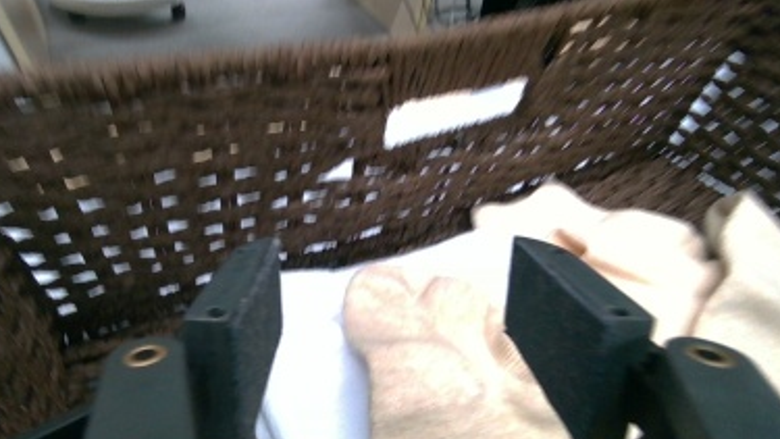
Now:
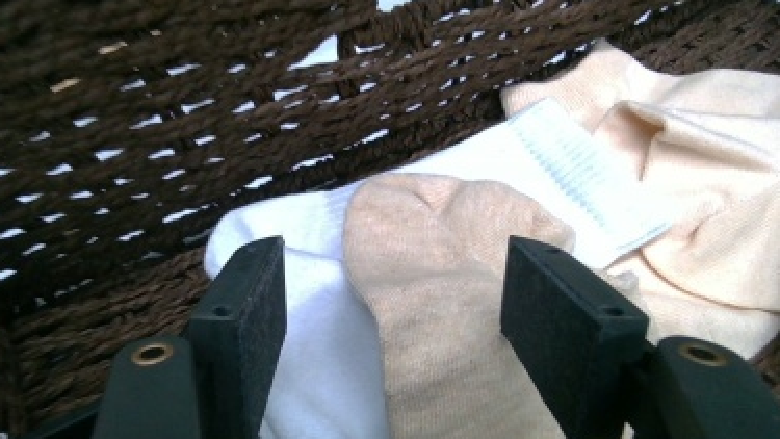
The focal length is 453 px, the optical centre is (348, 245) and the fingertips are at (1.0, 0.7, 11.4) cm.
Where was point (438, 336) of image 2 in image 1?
[411, 382]
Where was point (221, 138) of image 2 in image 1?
[259, 224]
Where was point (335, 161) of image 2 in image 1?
[338, 248]
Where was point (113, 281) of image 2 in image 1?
[149, 326]
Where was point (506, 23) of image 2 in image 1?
[475, 163]
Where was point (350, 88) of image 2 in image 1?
[358, 198]
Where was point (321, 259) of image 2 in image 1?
[326, 322]
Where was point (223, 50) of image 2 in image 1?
[274, 165]
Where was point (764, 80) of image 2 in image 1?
[669, 221]
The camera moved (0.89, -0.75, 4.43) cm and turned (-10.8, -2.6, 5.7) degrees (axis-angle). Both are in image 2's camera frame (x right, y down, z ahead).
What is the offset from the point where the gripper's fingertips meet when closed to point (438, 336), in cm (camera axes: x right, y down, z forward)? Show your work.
Same point in image 1: (411, 382)
Lens distortion: small
Corrected for the turn = (411, 382) rotated by (10.8, 2.6, -5.7) degrees = (438, 286)
Disparity in y = 286 - 336 = -50 px
Pixels from centre = 286 - 245 = 41 px
Depth = (focal length × move down - pixels from centre × move ahead) / disparity = (453 × (-0.75) - 41 × 4.43) / (-50) = (-339.75 - 181.63) / (-50) = -521.38 / (-50) = 10.4 cm
Right of the camera = (x - centre x) × depth / focal length = (438 - 348) × 10.4 / 453 = 2.1 cm
Down from the camera = (y - centre y) × depth / focal length = (336 - 245) × 10.4 / 453 = 2.1 cm
Offset = (right, down, depth) - fingertips = (2.1, 2.1, 10.4) - (1.0, 0.7, 11.4) = (1.1, 1.4, -1.0) cm
Between the fingers? yes
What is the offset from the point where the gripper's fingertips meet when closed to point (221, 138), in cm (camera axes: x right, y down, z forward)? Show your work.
Same point in image 1: (259, 224)
Lens distortion: small
Corrected for the turn = (259, 224) rotated by (10.8, 2.6, -5.7) degrees = (272, 145)
Disparity in x = 272 - 221 = 51 px
Pixels from centre = 272 - 348 = -76 px
Depth = (focal length × move right - pixels from centre × move ahead) / disparity = (453 × 0.89 - (-76) × 4.43) / 51 = (403.17 - (-336.68)) / 51 = 739.85 / 51 = 14.5 cm
Right of the camera = (x - centre x) × depth / focal length = (221 - 348) × 14.5 / 453 = -4.1 cm
Down from the camera = (y - centre y) × depth / focal length = (138 - 245) × 14.5 / 453 = -3.4 cm
Offset = (right, down, depth) - fingertips = (-4.1, -3.4, 14.5) - (1.0, 0.7, 11.4) = (-5.1, -4.1, 3.1) cm
Between the fingers? no
